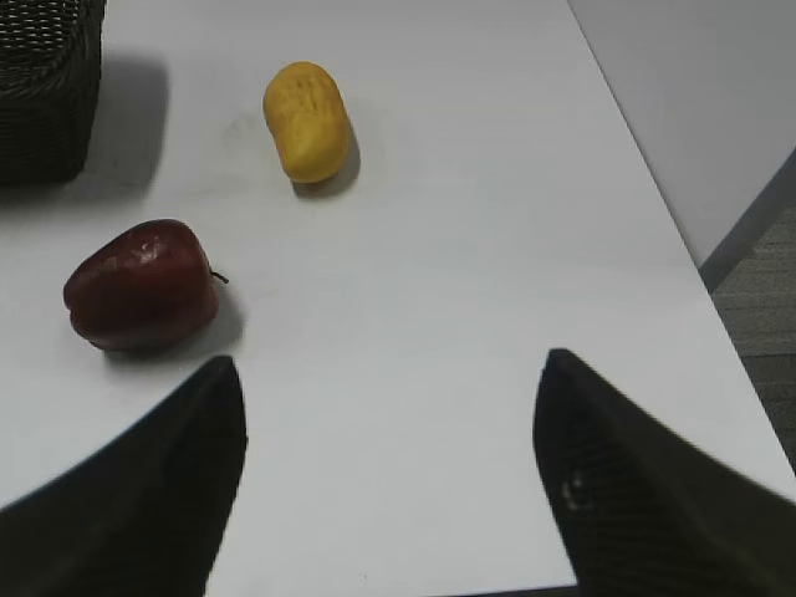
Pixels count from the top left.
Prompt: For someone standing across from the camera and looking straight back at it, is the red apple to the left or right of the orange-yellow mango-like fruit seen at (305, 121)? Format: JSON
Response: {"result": "right"}

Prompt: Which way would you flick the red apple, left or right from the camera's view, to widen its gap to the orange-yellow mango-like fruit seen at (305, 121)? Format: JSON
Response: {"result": "left"}

